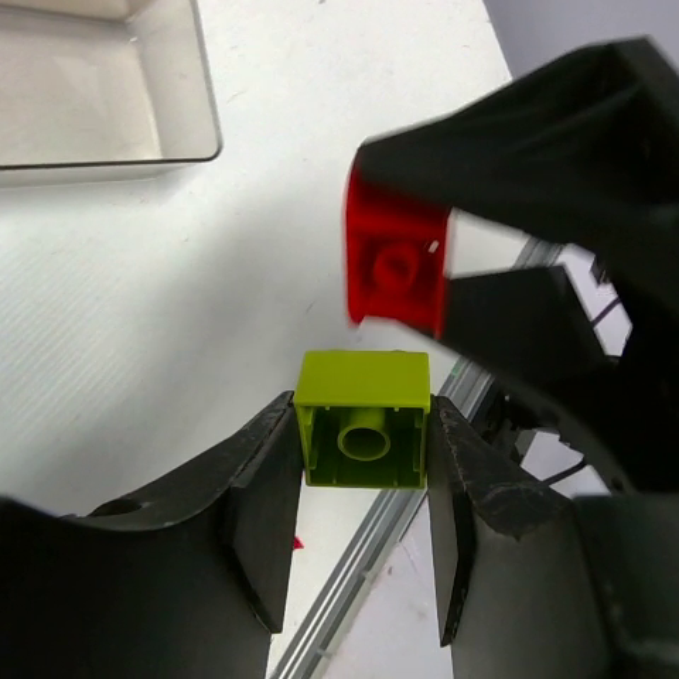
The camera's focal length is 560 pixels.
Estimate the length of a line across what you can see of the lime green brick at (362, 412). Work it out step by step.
Physical size: about 3.5 cm
Endpoints: (362, 351), (362, 487)
Apparent size = 487 - 351 = 136 px
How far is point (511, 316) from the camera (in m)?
0.210
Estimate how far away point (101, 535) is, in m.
0.043
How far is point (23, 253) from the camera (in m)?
0.259
